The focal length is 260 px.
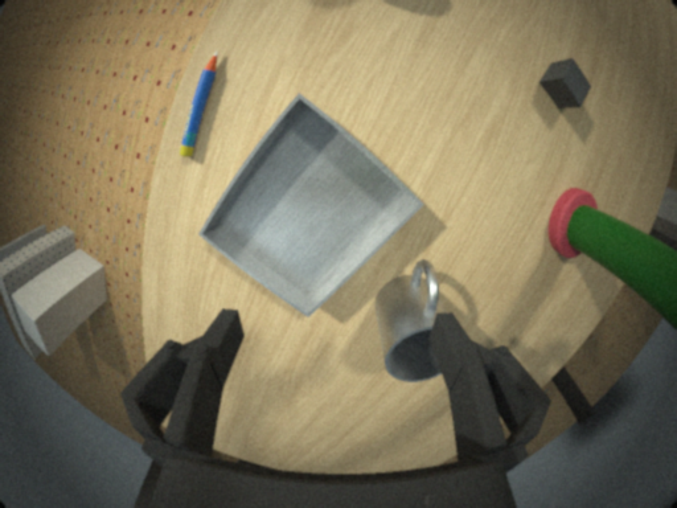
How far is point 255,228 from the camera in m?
0.25

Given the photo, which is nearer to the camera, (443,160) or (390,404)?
(443,160)

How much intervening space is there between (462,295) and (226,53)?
1.194 feet

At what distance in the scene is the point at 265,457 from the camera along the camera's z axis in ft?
1.60

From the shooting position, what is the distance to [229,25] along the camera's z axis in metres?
0.17

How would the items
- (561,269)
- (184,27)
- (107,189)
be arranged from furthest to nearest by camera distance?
(107,189) > (184,27) > (561,269)

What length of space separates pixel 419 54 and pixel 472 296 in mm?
270

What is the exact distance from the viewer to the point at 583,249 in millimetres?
201

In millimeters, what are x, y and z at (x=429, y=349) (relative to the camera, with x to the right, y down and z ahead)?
(95, 101, 249)

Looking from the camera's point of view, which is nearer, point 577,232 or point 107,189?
point 577,232

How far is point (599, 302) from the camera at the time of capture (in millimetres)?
295

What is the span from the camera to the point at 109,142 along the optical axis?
0.82m

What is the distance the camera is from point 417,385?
1.148ft

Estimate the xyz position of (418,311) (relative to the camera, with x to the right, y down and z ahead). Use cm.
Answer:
(6.9, 4.9, 21.2)

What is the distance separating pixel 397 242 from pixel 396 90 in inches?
5.81

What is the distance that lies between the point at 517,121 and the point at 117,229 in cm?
155.4

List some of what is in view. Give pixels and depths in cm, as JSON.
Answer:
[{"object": "cube", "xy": [566, 84], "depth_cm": 14.3}, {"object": "tray", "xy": [307, 208], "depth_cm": 24.0}, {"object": "mug", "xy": [407, 319], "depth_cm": 20.9}, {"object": "marker", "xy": [199, 107], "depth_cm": 19.1}]

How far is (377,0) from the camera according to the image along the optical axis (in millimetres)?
158
